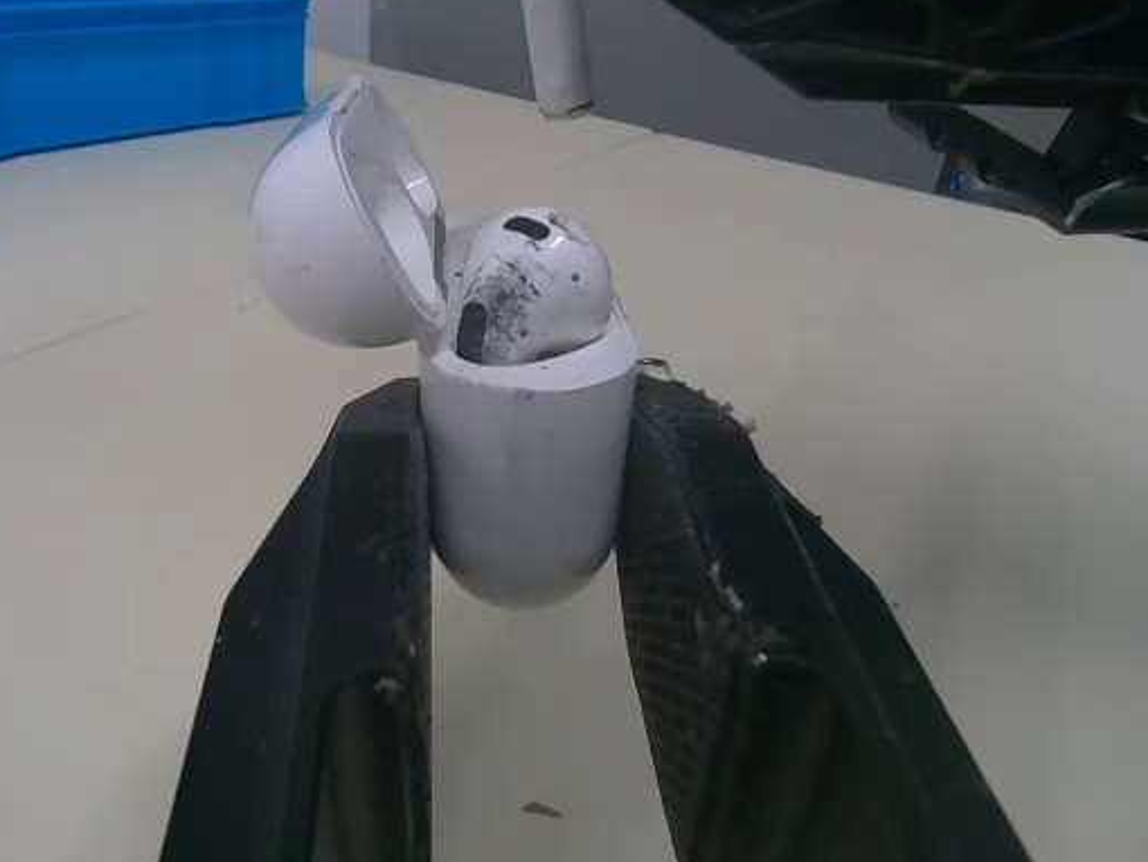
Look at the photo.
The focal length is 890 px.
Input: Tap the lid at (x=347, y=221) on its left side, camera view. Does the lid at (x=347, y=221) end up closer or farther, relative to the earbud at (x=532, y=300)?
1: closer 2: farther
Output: 1
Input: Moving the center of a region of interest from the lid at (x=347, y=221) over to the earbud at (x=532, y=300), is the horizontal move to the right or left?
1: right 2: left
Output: 1
